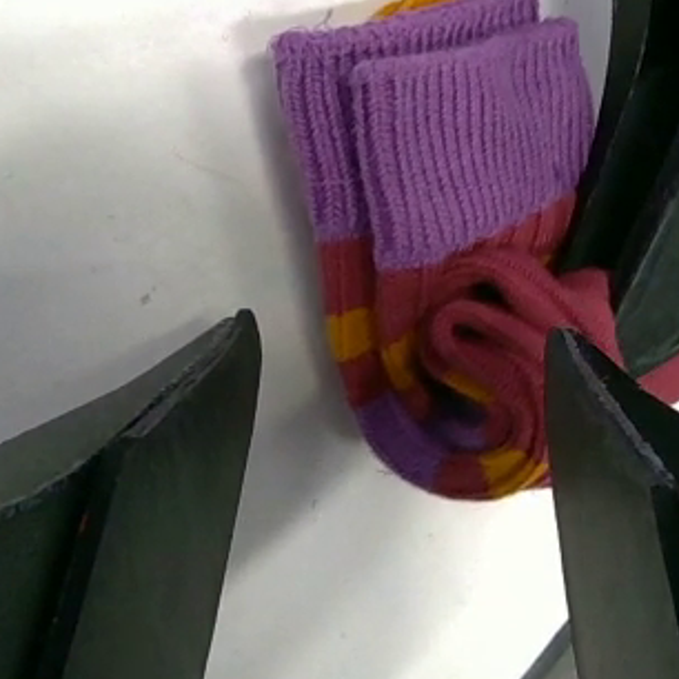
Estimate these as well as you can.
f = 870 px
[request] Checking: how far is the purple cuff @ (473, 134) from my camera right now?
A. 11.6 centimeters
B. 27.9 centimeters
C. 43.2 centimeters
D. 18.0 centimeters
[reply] D
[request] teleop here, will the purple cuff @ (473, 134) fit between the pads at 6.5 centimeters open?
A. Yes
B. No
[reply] A
